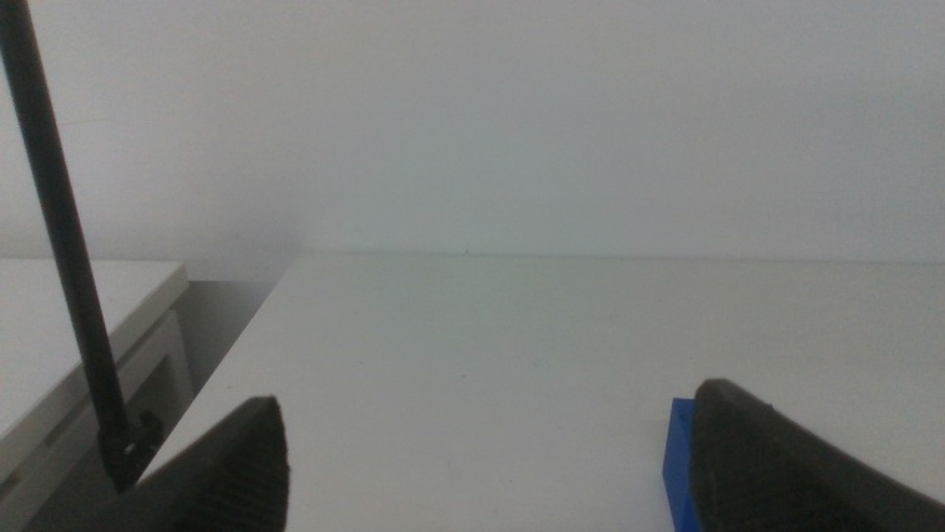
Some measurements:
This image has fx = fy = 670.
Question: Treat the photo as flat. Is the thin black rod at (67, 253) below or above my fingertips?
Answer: Above

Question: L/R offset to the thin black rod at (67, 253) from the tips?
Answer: Left: 0.256 m

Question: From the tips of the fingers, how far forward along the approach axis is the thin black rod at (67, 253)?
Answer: 0.295 m

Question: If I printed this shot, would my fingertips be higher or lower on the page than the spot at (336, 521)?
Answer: Higher

